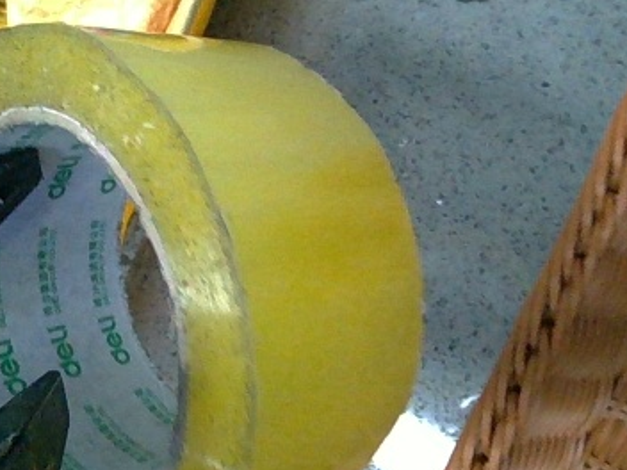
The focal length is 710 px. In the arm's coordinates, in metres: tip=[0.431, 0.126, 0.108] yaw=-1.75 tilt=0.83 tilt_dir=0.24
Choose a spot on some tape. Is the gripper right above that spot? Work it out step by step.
Tape: at (250, 243)
Going straight down, the gripper lands at: (387, 392)
Gap right in the image ≈ -0.012 m
Gap up in the image ≈ 0.021 m
Image right, in the arm's axes = (cos(yaw), sin(yaw)) = (cos(-1.75), sin(-1.75)) = (-0.178, -0.984)
Image up, in the arm's axes = (-sin(yaw), cos(yaw)) = (0.984, -0.178)
Move = gap right × image right + gap up × image up = -0.012 × (-0.178, -0.984) + 0.021 × (0.984, -0.178) = (0.023, 0.008) m
New position = tip + move = (0.431, 0.126) + (0.023, 0.008) = (0.454, 0.134) m
Distance to move = √(0.023² + 0.008²) = 0.024 m
Lined up (within 0.02 m)? 0.024 ≥ 0.02, so no
